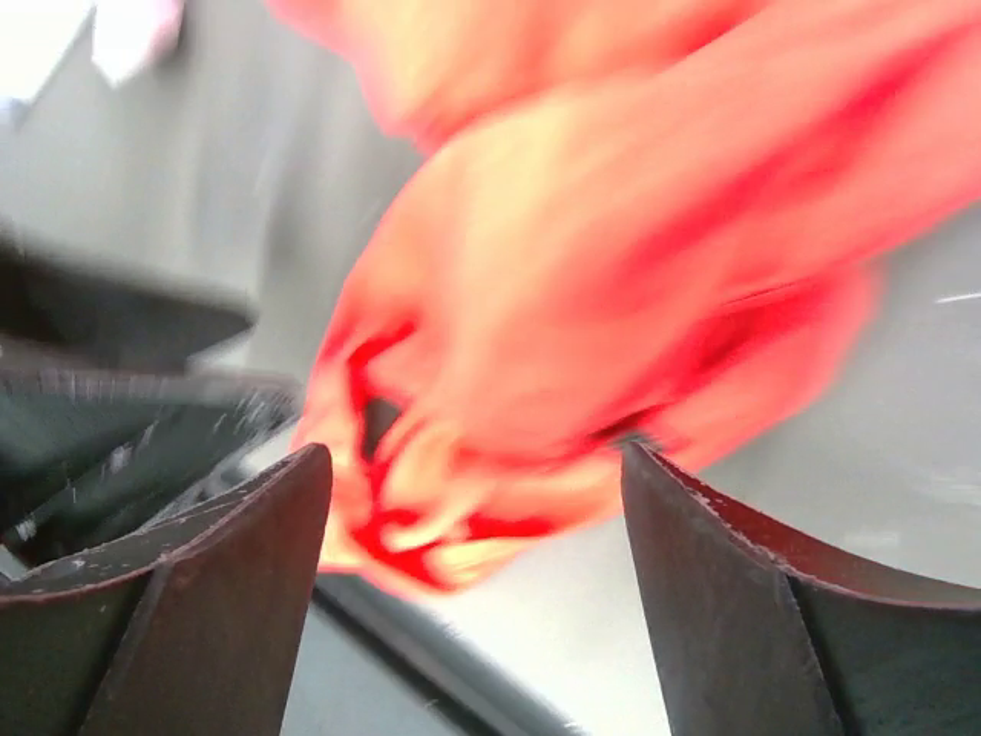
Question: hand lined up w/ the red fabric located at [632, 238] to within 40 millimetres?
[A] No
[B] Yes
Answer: A

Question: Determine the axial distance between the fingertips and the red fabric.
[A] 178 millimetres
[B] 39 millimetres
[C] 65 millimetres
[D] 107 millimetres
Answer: B

